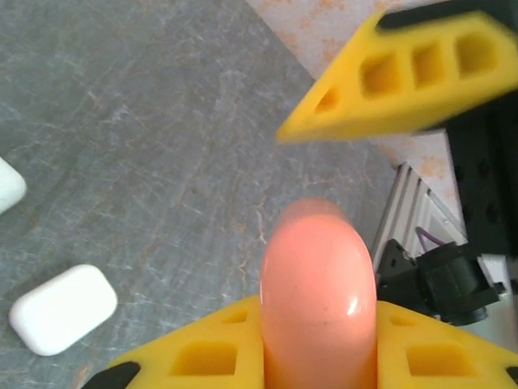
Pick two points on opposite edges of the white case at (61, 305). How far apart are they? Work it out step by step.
True span ≈ 4.4 cm
Edge pixels: (45, 283), (83, 336)
Apparent span = √((83 - 45)² + (336 - 283)²) = 65 px
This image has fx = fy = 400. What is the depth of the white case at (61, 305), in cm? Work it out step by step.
Depth = focal length · true span / apparent span = 400 · 4.4 / 65 = 27.1 cm
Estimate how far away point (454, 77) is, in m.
0.10
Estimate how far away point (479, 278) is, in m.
0.43
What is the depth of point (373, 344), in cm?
6.8
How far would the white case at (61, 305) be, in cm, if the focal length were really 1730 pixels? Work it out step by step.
Depth = focal length · true span / apparent span = 1730 · 4.4 / 65 = 117.1 cm
